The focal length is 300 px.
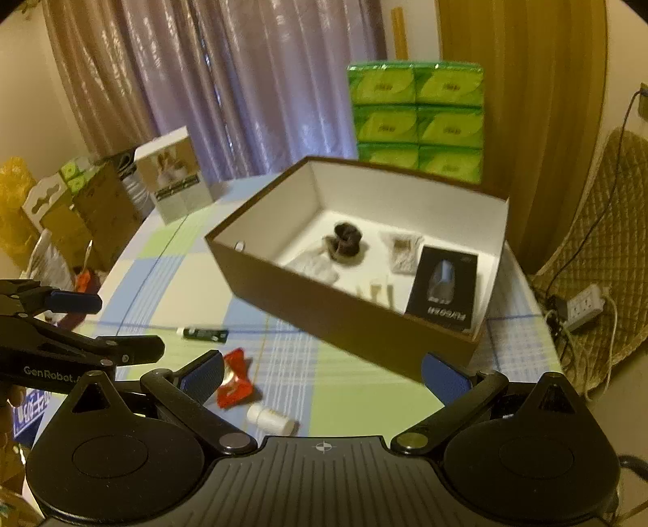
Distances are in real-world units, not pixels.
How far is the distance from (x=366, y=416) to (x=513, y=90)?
0.721m

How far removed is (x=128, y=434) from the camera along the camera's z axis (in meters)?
0.050

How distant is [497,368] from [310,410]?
0.725 feet

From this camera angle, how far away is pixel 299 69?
1.121 metres

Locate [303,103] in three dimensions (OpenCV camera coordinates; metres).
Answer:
(-0.089, -0.824, 1.246)

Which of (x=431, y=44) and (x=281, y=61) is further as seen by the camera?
(x=281, y=61)

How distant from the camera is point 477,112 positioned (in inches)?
17.36

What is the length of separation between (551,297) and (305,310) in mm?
669

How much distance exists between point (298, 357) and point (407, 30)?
0.882m

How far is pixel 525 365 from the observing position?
29.1 cm

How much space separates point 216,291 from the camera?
0.461 m

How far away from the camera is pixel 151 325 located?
0.431m

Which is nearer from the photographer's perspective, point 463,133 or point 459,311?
point 459,311

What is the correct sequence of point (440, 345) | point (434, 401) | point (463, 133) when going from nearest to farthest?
1. point (440, 345)
2. point (434, 401)
3. point (463, 133)

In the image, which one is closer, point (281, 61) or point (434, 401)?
point (434, 401)

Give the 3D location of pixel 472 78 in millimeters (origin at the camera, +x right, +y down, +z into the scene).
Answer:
(268, -358, 400)

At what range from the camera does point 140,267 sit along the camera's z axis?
53.8 cm

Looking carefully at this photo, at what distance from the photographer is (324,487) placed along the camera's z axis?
44mm

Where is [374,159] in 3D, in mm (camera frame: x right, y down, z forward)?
(106, -245, 582)

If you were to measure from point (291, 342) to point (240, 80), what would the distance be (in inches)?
51.47

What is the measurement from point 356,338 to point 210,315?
232 mm

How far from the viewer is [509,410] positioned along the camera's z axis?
0.074 metres

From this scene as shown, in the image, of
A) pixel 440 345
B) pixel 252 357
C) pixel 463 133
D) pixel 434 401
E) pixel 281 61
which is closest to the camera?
pixel 440 345
